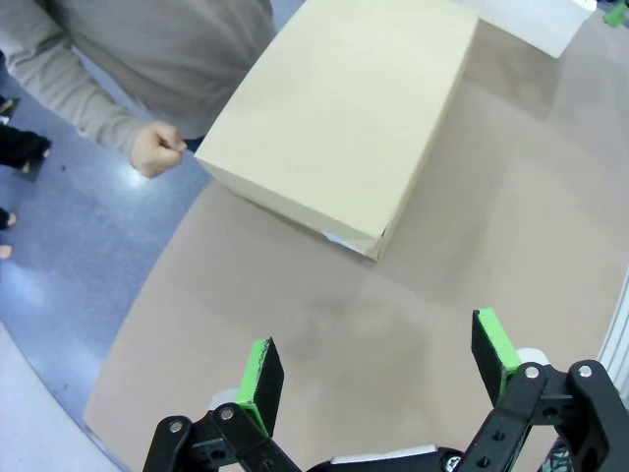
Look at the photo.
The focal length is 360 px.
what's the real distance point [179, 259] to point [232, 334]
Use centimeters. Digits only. 13.0
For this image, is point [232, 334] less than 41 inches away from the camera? yes
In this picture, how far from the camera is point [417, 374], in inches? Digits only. 15.7
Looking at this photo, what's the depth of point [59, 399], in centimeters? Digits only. 141.7
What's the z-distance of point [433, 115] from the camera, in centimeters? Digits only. 33.7
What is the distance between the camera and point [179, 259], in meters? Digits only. 0.470
